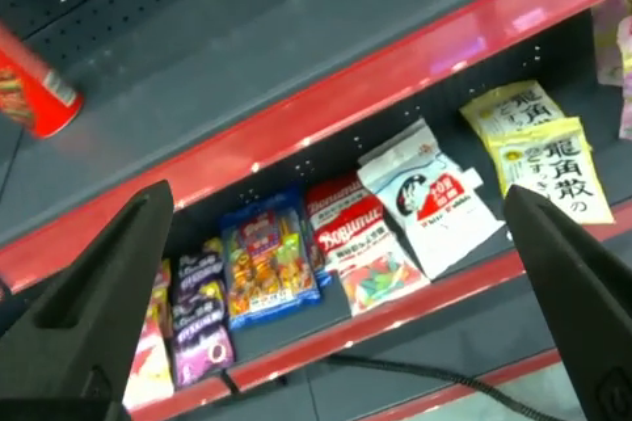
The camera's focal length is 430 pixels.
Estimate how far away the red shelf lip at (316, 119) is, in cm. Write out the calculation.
Actual size ≈ 3.9 cm
Edge pixels: (302, 90), (324, 136)
Apparent size = √((324 − 302)² + (136 − 90)²) = 51 px
Depth = focal length × actual size / apparent size = 430 × 3.9 / 51 = 32.9 cm
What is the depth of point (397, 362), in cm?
97.5
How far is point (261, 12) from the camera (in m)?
0.42
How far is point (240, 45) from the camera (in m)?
0.40
